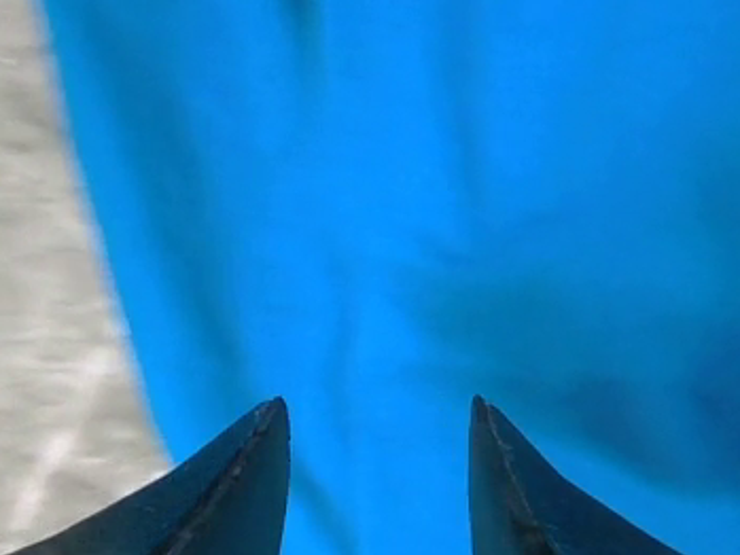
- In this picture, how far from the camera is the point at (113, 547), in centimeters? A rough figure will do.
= 8
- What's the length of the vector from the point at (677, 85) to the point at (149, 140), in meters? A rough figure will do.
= 0.12
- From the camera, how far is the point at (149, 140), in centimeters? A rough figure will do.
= 20
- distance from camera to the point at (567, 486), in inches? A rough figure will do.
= 4
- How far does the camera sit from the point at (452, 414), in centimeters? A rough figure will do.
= 19
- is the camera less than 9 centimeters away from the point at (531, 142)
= No.
